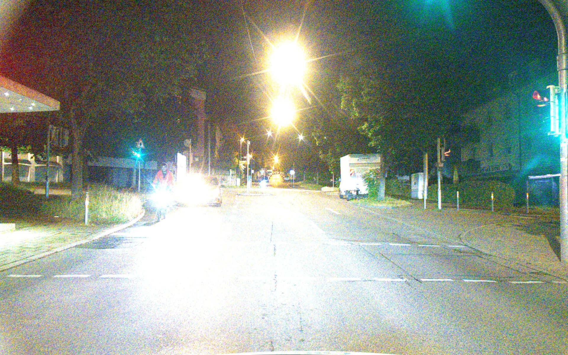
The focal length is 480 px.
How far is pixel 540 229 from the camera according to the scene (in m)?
13.7

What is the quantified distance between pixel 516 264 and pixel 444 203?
1947 centimetres

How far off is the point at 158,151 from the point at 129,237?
39.0 m

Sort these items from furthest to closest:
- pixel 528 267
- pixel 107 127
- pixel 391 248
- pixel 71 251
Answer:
pixel 107 127 > pixel 391 248 > pixel 71 251 > pixel 528 267

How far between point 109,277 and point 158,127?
1662 inches

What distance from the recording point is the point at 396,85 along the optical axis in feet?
82.5

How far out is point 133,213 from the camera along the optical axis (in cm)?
1580

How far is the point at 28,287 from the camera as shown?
6664 mm

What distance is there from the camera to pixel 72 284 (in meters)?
6.75

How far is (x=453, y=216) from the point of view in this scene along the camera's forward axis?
18756 mm

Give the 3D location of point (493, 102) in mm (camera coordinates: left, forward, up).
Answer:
(-17744, 41311, 5945)

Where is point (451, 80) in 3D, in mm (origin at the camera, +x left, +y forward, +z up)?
(-9593, 28147, 5271)

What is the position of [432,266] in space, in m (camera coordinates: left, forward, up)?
(-2.58, 8.59, -1.56)

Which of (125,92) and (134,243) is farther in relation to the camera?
(125,92)

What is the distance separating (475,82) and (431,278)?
75.0 ft

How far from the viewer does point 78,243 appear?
417 inches

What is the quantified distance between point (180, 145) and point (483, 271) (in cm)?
4324

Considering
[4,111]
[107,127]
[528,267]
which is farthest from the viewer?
[107,127]

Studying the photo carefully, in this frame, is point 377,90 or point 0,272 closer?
point 0,272

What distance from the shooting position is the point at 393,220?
18109 mm

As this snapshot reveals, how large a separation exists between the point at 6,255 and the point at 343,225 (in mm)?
10006

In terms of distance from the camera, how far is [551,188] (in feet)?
108

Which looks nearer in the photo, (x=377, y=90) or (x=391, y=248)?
(x=391, y=248)
